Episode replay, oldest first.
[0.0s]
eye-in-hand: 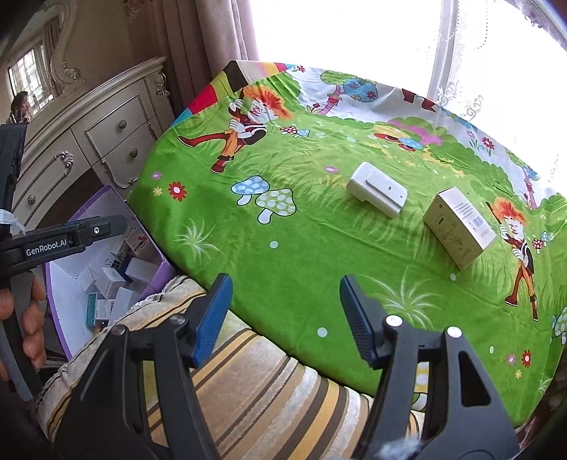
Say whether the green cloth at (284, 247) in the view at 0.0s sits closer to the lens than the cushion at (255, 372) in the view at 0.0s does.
no
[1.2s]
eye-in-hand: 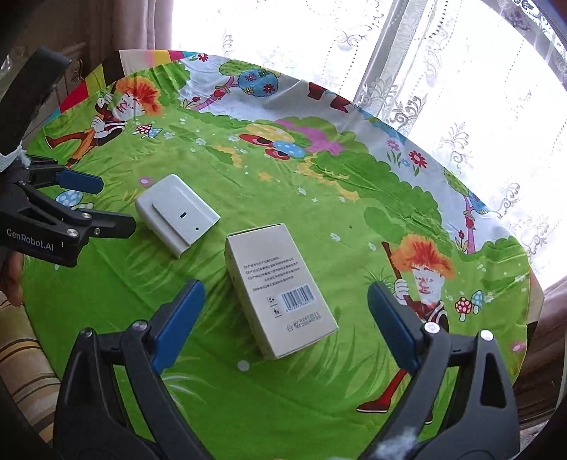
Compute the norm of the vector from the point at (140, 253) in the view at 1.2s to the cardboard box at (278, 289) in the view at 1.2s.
about 14.6 centimetres
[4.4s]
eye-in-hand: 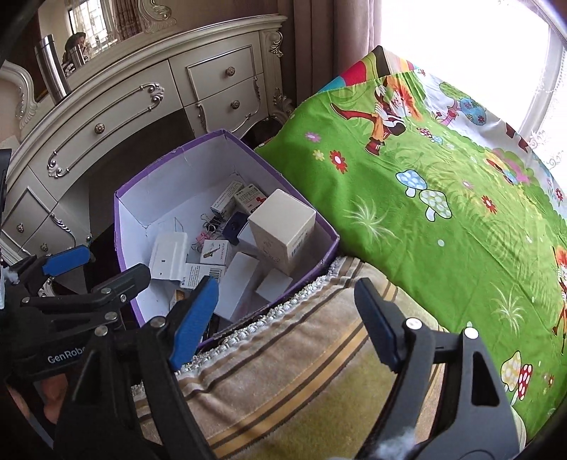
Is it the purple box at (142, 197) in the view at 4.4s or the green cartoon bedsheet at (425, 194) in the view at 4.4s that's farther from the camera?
the purple box
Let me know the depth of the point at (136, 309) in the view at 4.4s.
about 18.9 centimetres
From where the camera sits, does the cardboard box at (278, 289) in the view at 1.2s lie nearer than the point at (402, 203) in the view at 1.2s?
yes
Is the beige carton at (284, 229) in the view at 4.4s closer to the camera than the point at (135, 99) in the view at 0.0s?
yes
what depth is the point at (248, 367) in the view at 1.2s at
about 14.5 centimetres
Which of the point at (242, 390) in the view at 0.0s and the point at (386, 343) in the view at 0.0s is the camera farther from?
the point at (242, 390) in the view at 0.0s
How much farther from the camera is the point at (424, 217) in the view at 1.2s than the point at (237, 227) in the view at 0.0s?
4.9 centimetres
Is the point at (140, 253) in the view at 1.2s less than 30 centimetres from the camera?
yes
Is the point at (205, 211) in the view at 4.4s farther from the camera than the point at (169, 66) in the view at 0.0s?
no
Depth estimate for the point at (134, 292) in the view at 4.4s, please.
about 10.9 centimetres
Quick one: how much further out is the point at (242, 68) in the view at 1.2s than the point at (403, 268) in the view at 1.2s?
about 18.3 centimetres
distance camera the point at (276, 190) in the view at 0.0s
about 30.7 centimetres
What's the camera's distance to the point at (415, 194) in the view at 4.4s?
about 26.3 centimetres
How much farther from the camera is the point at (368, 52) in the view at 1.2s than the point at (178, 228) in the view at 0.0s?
9.9 centimetres
